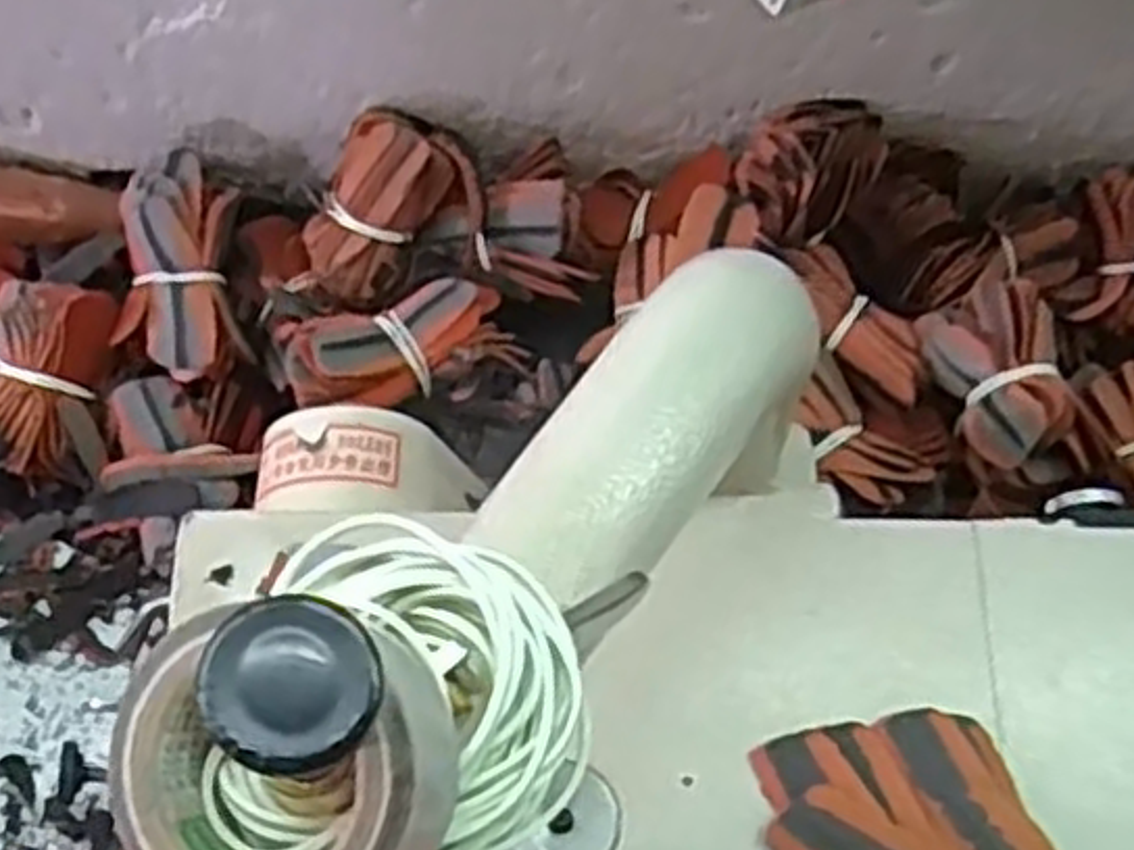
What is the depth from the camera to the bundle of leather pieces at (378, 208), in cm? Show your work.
Edge pixels: (420, 124), (330, 304)
True span across the line of sight: about 8.1 cm
Span in the image = sqrt((420 - 330)^2 + (304 - 124)^2) = 201 px
Focal length: about 1310 px
Depth = focal length * true span / span in the image = 1310 * 8.1 / 201 = 52.8 cm
